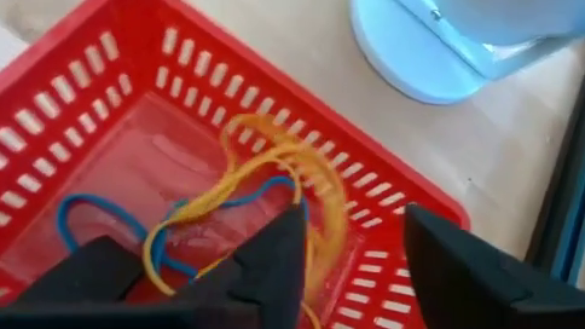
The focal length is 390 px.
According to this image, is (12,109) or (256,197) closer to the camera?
(12,109)

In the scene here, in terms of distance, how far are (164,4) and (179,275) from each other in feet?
0.331

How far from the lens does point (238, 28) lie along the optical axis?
0.669 ft

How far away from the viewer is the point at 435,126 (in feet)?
0.750

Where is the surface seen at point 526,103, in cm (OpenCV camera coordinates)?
(16.2, -4.2, 25.9)

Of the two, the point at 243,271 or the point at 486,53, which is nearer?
the point at 243,271

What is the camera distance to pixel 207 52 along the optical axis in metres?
0.146

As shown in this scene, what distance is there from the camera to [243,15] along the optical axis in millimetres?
206

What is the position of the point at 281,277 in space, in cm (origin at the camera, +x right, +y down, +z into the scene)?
(-0.2, 2.0, 7.0)

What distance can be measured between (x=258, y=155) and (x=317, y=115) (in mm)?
45

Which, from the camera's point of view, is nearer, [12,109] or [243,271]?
[243,271]

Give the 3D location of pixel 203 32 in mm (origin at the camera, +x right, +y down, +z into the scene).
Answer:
(-30, -45, 134)

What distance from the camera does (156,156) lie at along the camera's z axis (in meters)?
0.172

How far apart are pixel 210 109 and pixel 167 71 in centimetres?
2.2

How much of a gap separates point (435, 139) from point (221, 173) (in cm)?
12.7

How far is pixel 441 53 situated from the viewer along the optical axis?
9.04 inches

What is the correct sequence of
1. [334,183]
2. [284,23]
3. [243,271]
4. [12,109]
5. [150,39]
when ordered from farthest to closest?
1. [284,23]
2. [334,183]
3. [150,39]
4. [12,109]
5. [243,271]

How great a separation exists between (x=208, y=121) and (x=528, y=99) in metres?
0.221

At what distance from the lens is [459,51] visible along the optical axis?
0.230m

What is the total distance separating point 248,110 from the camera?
15.6cm

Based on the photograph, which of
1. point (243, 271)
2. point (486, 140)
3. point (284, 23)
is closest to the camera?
point (243, 271)

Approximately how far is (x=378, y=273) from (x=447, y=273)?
0.096 metres

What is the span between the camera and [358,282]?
17.6 cm
